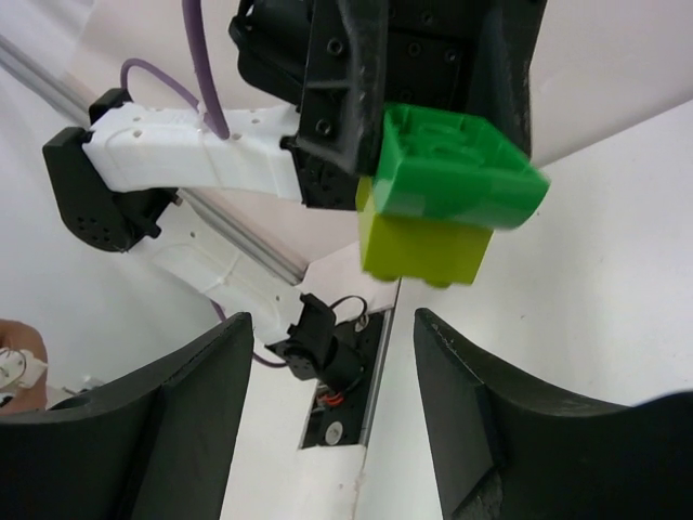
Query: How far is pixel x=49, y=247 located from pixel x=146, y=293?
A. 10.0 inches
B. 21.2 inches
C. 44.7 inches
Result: A. 10.0 inches
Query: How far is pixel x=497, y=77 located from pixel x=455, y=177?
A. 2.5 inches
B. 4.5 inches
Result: A. 2.5 inches
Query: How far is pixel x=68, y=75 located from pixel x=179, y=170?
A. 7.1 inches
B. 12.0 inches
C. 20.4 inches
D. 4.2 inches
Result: C. 20.4 inches
